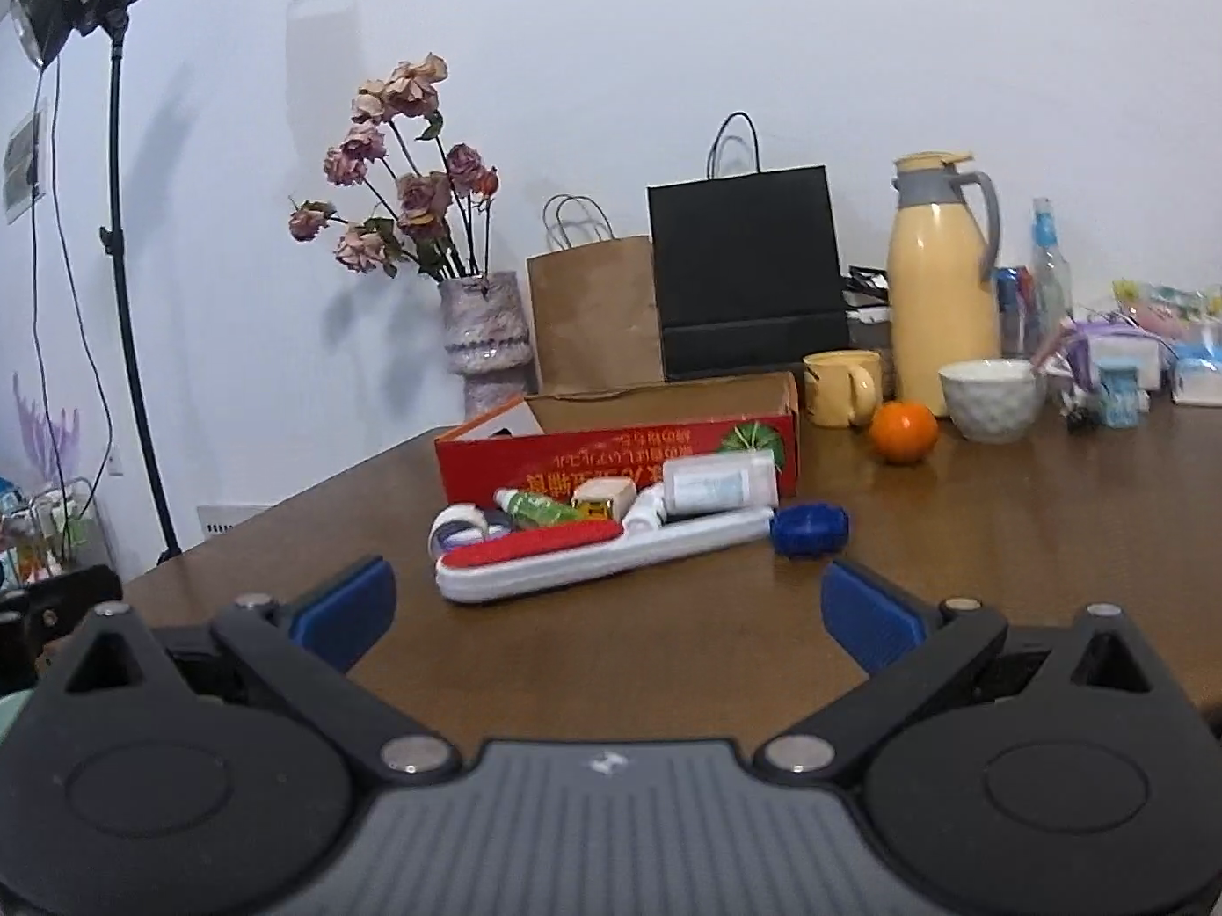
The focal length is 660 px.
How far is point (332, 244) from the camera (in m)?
1.143
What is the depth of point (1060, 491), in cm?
42.9
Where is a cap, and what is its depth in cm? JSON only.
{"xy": [809, 530], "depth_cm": 40.6}
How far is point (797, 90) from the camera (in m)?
0.889
